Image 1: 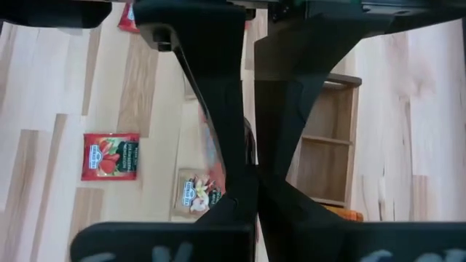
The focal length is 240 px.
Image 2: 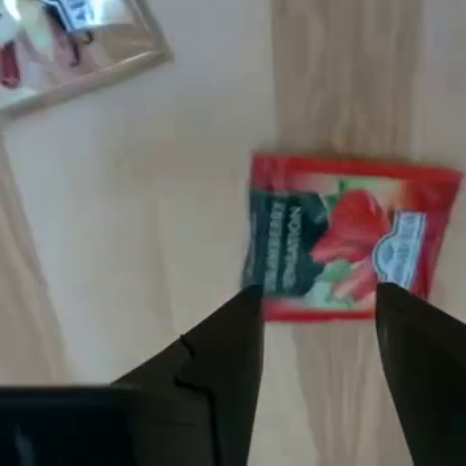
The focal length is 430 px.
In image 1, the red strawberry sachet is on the left.
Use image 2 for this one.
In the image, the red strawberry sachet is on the right.
